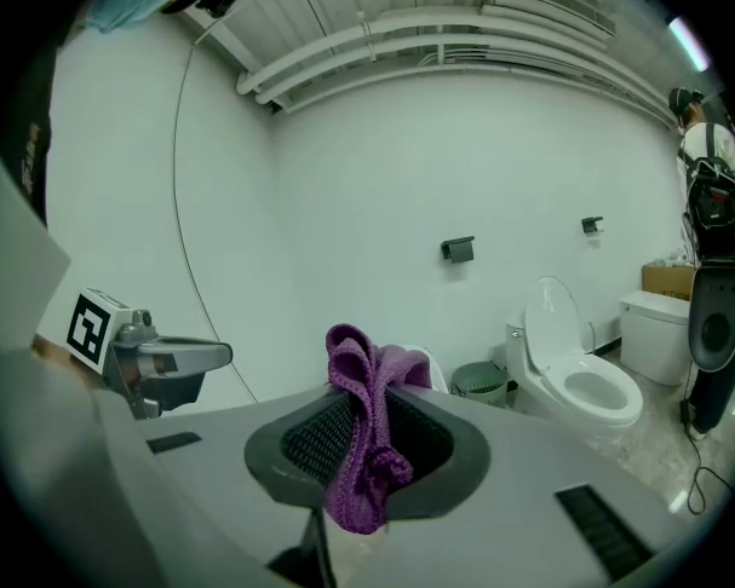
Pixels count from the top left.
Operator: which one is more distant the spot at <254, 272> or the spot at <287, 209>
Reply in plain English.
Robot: That's the spot at <287, 209>.
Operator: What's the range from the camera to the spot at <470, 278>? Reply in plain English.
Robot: Roughly 104.4 cm from the viewpoint.
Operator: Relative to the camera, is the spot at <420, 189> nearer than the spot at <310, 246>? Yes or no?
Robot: Yes
